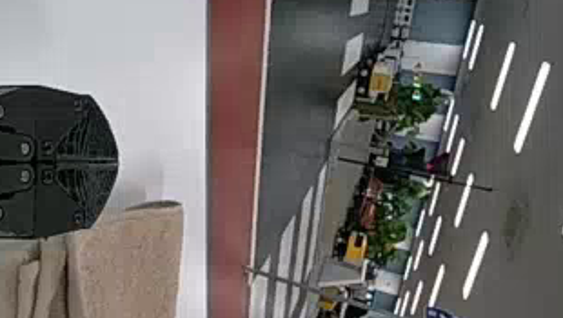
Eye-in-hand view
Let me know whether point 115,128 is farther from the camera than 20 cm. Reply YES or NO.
YES.
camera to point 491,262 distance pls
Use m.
It's roughly 6.012 m from the lens.
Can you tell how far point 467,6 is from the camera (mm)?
Estimated at 13193 mm.
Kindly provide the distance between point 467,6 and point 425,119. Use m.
Best guess: 6.285 m.
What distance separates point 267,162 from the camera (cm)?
365.6 cm from the camera.
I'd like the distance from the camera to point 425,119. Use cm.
Point 425,119 sits about 921.4 cm away.
